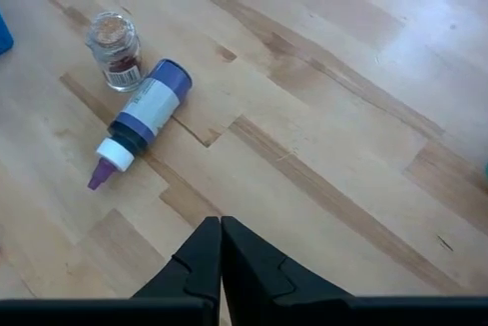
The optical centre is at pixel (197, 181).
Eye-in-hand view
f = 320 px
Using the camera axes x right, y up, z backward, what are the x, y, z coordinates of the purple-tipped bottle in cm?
(-4.5, 4.3, -24.9)

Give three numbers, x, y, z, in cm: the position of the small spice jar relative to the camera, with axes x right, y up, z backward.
(-6.6, 10.8, -24.7)

